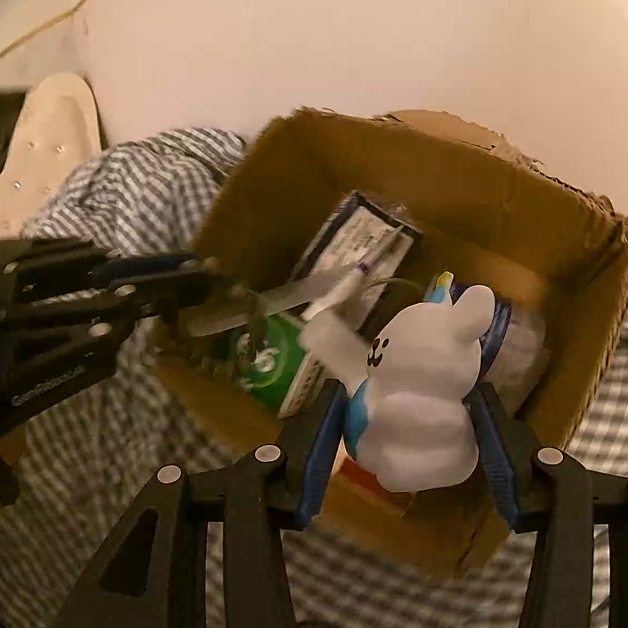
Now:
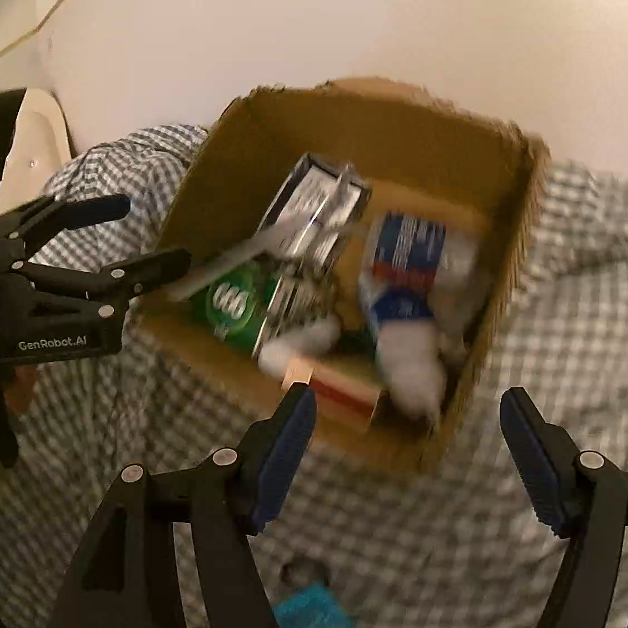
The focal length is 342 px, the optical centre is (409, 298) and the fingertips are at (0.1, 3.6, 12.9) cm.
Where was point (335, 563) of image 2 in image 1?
out of view
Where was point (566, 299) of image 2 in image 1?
[619, 380]
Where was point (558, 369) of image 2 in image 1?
[601, 452]
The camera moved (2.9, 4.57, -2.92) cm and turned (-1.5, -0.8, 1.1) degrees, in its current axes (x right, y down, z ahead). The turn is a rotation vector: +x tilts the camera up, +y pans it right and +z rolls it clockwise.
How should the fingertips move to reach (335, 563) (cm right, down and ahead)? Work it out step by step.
Match in image 1: out of view, so can't triangulate
Depth by eye ≈ 20.2 cm
Right of the camera ≈ -5.8 cm
Down from the camera ≈ 20.7 cm
From the fingertips = (right, down, depth) − fingertips = (-5.8, 20.7, 20.2) − (0.1, 3.6, 12.9) = (-5.9, 17.1, 7.3) cm
Would the fingertips close on that exact spot? no
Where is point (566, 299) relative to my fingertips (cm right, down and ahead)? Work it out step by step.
Match in image 1: (619, 380)
Lens distortion: too large to triangulate
Depth by eye ≈ 27.6 cm
Right of the camera ≈ 13.6 cm
Down from the camera ≈ 0.2 cm
From the fingertips = (right, down, depth) − fingertips = (13.6, 0.2, 27.6) − (0.1, 3.6, 12.9) = (13.5, -3.4, 14.7) cm
Would the fingertips close on that exact spot? no
